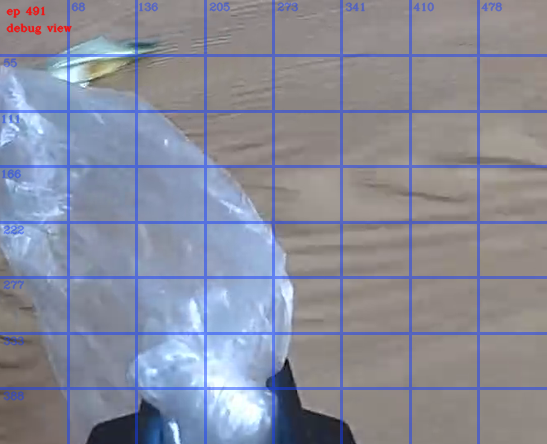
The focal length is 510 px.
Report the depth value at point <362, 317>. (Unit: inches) Looking through the camera, point <362, 317> is about 6.7 inches away.
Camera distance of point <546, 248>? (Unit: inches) From the viewpoint of this photo, point <546, 248> is 6.9 inches away.
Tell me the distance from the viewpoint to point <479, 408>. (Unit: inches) The camera is separated from point <479, 408> by 5.8 inches.
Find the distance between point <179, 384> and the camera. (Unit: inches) From the look of it, point <179, 384> is 4.0 inches from the camera.
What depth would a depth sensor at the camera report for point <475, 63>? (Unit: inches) From the viewpoint of this photo, point <475, 63> is 9.5 inches away.
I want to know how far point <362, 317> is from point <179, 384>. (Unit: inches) Measured in 3D, the distance from point <362, 317> to point <179, 384> is 3.4 inches.
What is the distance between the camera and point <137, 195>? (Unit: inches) The image puts point <137, 195> at a depth of 5.0 inches.
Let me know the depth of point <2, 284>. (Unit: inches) Along the camera's viewing axis, point <2, 284> is 7.7 inches out.
